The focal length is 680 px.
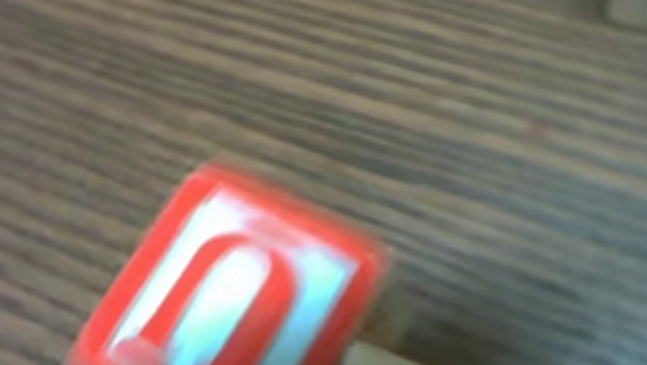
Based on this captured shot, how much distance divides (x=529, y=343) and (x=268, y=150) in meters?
0.057

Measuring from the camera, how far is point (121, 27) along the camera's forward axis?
14.4cm

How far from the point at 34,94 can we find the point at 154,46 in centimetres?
2.5

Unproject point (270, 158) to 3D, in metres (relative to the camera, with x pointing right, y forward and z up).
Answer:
(-0.009, 0.125, 0.004)

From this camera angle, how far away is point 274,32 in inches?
5.36

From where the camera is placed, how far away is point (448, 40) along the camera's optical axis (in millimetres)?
128

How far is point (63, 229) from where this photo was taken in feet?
0.419

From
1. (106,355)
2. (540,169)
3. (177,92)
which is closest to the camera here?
(106,355)

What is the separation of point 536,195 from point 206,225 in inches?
2.24

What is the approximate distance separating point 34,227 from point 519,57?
9.4 cm

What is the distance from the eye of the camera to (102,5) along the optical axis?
0.484ft

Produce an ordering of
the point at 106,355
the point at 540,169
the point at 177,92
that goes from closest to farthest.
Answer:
the point at 106,355 → the point at 540,169 → the point at 177,92

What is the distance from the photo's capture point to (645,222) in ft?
0.347

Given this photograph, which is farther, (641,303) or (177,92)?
(177,92)

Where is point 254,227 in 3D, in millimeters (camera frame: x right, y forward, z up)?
(-8, 86, -6)

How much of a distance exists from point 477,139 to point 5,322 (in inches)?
3.48

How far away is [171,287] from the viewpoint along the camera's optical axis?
85mm

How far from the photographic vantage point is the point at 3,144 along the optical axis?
0.453ft

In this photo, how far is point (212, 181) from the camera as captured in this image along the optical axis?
8.9cm

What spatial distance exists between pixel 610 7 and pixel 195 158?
0.081 metres

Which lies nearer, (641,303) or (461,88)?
(641,303)

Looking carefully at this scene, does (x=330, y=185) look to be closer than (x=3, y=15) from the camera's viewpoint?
Yes

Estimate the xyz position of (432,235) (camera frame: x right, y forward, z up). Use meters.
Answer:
(0.019, 0.114, -0.009)
